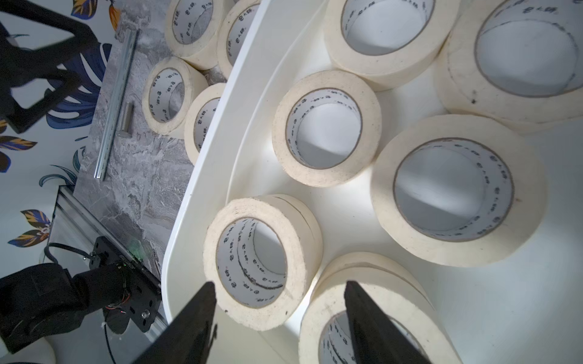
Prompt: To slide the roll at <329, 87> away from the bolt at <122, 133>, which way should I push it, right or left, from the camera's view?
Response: right

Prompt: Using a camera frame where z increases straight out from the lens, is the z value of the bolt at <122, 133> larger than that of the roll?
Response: yes

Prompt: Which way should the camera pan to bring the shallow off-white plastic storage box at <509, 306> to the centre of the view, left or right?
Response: right

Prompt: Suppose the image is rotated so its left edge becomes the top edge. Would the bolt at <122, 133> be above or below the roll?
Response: above

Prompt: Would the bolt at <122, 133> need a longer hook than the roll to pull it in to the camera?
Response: yes

